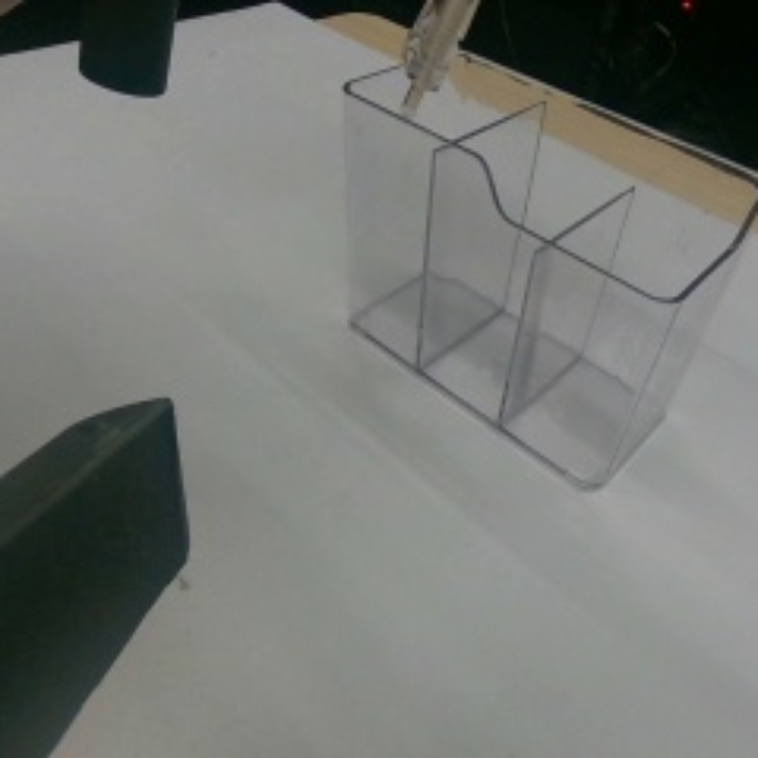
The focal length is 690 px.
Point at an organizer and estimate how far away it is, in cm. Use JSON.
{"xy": [541, 270], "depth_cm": 20.0}
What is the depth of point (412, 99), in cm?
22.3
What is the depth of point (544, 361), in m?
0.221
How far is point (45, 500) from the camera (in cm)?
6.1
